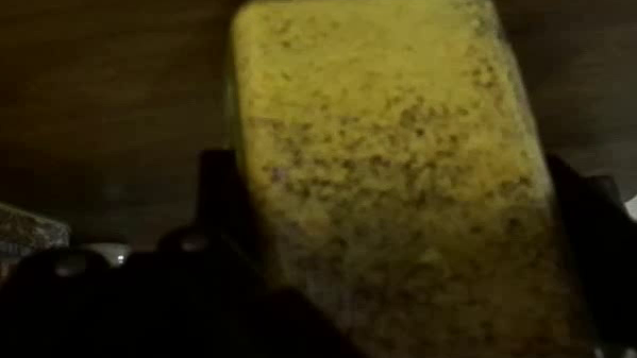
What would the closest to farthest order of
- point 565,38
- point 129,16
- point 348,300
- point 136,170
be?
point 348,300 → point 129,16 → point 565,38 → point 136,170

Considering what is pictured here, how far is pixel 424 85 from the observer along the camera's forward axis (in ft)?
0.51

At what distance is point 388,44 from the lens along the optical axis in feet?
0.52

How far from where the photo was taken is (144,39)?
0.550 ft

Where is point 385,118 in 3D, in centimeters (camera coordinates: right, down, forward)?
(1.3, -1.2, 15.2)

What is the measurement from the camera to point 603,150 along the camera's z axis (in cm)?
28.3

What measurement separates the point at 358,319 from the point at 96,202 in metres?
0.14

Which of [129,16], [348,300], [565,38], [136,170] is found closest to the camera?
[348,300]

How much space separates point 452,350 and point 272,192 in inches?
1.62

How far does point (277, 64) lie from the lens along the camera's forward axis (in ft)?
0.51

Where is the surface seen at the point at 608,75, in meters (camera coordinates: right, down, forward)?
(0.082, -0.030, 0.231)

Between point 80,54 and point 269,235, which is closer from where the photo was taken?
point 269,235

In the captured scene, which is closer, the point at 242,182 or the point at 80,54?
the point at 242,182

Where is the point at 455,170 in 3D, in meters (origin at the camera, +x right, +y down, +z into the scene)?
(0.025, -0.002, 0.149)

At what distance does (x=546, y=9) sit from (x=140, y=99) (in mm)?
101

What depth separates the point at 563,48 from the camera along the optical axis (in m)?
0.21

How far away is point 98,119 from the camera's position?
0.20 meters

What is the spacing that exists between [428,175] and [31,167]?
0.12 meters

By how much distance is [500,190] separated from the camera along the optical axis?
0.15 m

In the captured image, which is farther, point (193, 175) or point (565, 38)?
point (193, 175)

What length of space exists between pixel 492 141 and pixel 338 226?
0.04m

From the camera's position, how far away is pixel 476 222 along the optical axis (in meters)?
0.14

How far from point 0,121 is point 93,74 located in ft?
0.10
